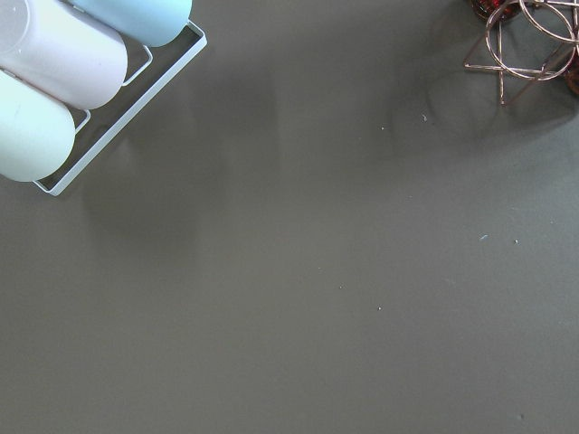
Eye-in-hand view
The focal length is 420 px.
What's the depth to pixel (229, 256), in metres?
around 0.410 m
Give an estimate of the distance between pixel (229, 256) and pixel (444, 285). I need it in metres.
around 0.211 m
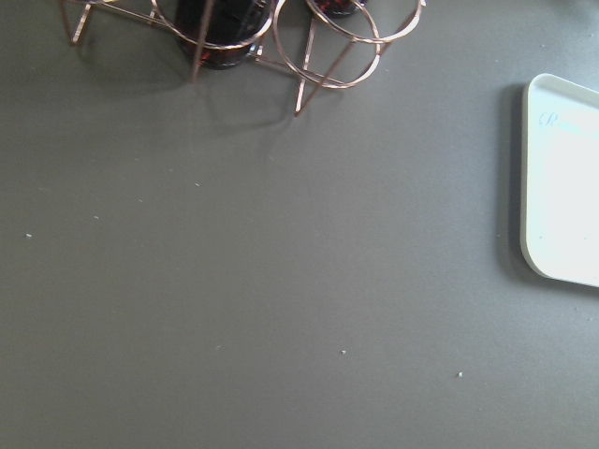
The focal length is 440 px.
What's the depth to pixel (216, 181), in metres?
around 0.340 m
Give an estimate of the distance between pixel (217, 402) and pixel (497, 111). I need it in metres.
around 0.384 m
